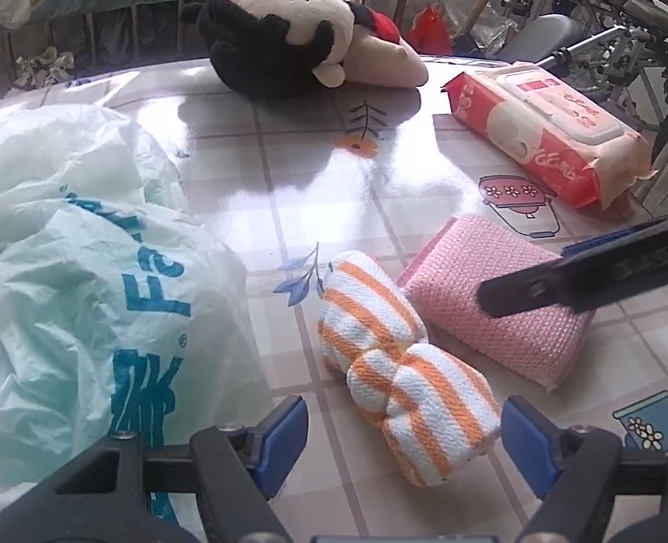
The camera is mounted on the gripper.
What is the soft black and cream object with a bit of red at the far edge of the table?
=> A plush toy
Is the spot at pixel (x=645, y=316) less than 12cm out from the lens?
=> No.
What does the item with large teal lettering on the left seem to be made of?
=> Thin plastic
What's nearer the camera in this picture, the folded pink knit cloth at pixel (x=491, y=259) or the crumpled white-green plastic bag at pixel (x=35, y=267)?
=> crumpled white-green plastic bag
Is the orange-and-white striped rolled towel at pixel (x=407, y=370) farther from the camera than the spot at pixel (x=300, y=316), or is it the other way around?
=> spot at pixel (x=300, y=316)
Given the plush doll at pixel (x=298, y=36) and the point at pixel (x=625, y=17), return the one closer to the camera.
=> plush doll
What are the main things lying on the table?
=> Plastic bag, striped cloth, pink sponge or cloth, wipes pack, plush toy
